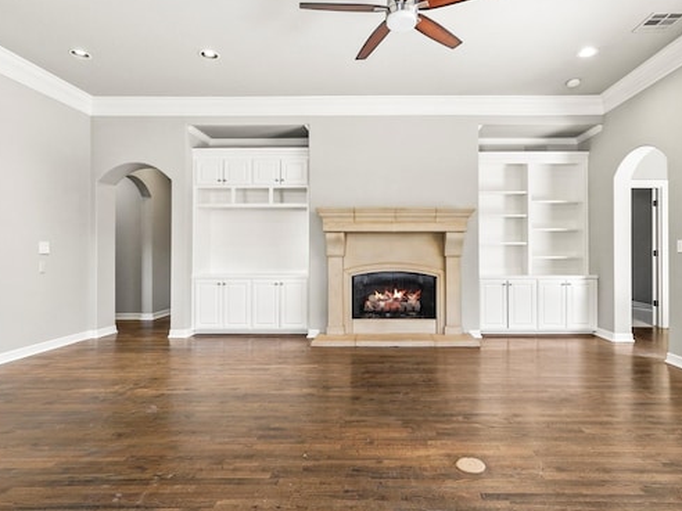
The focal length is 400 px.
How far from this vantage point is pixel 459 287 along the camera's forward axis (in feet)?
15.5

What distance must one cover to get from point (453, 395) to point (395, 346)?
5.36 feet

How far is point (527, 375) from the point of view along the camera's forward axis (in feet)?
10.7

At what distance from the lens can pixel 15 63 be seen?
165 inches

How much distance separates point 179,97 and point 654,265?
686 cm

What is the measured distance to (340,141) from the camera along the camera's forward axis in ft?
16.4

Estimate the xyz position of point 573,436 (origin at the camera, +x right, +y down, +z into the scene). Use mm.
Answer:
(1308, 1020, 2124)

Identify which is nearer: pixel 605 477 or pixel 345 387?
pixel 605 477

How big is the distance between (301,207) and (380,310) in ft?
5.57

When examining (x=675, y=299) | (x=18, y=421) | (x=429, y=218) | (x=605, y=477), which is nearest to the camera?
(x=605, y=477)

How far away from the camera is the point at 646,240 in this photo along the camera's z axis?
565 cm

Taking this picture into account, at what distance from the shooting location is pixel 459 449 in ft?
6.72

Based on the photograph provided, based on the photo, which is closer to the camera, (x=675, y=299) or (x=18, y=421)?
(x=18, y=421)

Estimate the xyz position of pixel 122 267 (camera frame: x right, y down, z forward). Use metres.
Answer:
(-3.55, 0.20, 6.92)

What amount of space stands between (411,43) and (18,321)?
4.70 meters

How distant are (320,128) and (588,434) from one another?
4.21 metres

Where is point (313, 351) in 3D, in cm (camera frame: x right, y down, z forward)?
(-27, 103, 435)

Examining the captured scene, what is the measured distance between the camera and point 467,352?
416 centimetres

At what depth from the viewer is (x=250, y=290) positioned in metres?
5.25

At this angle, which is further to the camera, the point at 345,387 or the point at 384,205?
the point at 384,205

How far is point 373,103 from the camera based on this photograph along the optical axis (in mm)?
4871

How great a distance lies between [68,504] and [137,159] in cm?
436

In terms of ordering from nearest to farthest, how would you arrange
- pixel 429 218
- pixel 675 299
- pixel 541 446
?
pixel 541 446
pixel 675 299
pixel 429 218
